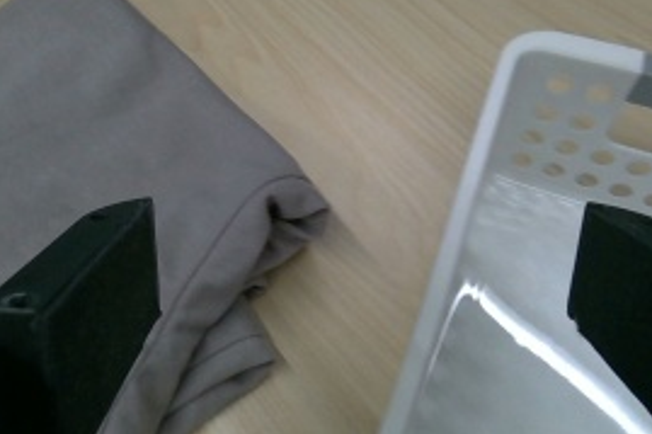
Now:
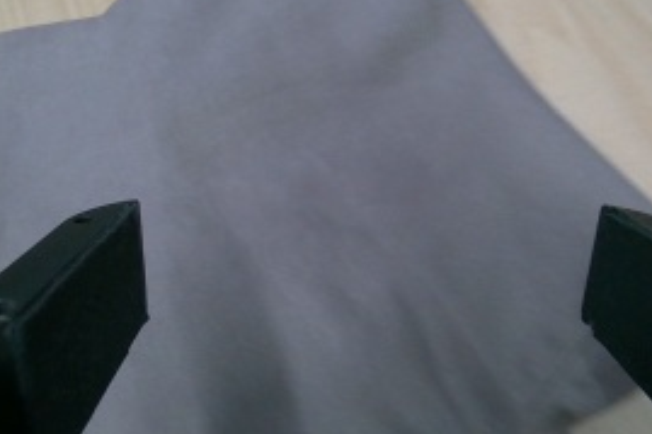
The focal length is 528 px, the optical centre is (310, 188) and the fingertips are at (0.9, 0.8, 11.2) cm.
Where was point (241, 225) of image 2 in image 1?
out of view
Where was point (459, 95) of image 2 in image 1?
[171, 112]
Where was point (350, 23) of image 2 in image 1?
[87, 76]
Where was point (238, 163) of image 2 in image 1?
out of view
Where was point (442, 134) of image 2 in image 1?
[157, 139]
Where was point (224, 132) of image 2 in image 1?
out of view
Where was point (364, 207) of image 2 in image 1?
[95, 196]
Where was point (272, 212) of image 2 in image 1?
[24, 211]
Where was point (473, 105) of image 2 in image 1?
[181, 116]
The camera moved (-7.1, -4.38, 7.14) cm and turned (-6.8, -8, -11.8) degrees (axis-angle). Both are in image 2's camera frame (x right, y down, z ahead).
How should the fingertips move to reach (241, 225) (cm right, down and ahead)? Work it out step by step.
In image 1: out of view, so can't triangulate
Depth ~ 14.7 cm
Right of the camera = (x - centre x) * depth / focal length = (241 - 310) * 14.7 / 528 = -1.9 cm
Down from the camera = (y - centre y) * depth / focal length = (225 - 188) * 14.7 / 528 = 1.0 cm
From the fingertips = (right, down, depth) - fingertips = (-1.9, 1.0, 14.7) - (0.9, 0.8, 11.2) = (-2.8, 0.2, 3.5) cm
If I closed now, would that point be between the fingertips? no
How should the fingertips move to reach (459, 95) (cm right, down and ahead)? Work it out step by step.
In image 1: (171, 112)
Lens distortion: small
Without the rotation = (171, 112) rotated by (6.8, 8, 11.8) degrees = (269, 30)
Disparity in x = 269 - 459 = -190 px
Pixels from centre = 269 - 310 = -41 px
Depth = (focal length * move right - pixels from centre * move ahead) / disparity = (528 * (-7.1) - (-41) * 7.14) / (-190) = (-3748.8 - (-292.74)) / (-190) = -3456.06 / (-190) = 18.2 cm
Right of the camera = (x - centre x) * depth / focal length = (459 - 310) * 18.2 / 528 = 5.1 cm
Down from the camera = (y - centre y) * depth / focal length = (95 - 188) * 18.2 / 528 = -3.2 cm
From the fingertips = (right, down, depth) - fingertips = (5.1, -3.2, 18.2) - (0.9, 0.8, 11.2) = (4.2, -4.0, 7.0) cm
If I closed now, would that point be between the fingertips? no
